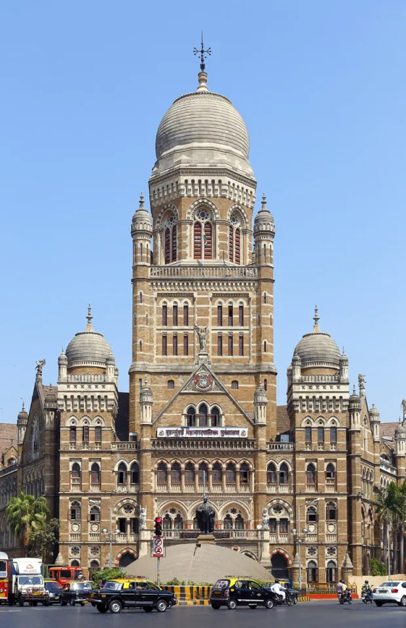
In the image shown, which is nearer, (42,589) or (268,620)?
(268,620)

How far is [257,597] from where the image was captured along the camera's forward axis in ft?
217

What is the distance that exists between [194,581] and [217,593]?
12062mm

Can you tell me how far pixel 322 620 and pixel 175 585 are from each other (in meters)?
25.4

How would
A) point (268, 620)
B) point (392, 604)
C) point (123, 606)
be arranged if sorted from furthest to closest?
point (392, 604) > point (123, 606) > point (268, 620)

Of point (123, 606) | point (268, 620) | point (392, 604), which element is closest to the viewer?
point (268, 620)

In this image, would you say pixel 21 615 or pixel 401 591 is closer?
pixel 21 615

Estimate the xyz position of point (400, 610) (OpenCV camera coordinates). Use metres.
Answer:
(10.62, 15.98, 62.62)

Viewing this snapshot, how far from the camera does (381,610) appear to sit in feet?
206

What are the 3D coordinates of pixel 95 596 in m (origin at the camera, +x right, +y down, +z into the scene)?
(-5.68, 14.94, 61.41)

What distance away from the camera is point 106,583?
62.2m

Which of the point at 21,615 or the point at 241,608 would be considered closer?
the point at 21,615

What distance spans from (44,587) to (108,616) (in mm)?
16628

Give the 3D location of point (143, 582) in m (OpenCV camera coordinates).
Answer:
(-3.17, 14.36, 62.19)

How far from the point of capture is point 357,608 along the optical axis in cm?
6681

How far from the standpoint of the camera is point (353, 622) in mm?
49750

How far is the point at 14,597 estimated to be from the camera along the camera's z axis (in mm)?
72188

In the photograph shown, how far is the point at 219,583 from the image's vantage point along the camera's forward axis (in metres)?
67.2

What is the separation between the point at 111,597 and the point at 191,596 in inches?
543

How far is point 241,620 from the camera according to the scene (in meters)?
51.4

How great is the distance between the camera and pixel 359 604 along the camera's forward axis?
73.2 metres

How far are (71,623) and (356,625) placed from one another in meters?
11.8

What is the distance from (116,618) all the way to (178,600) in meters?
20.3
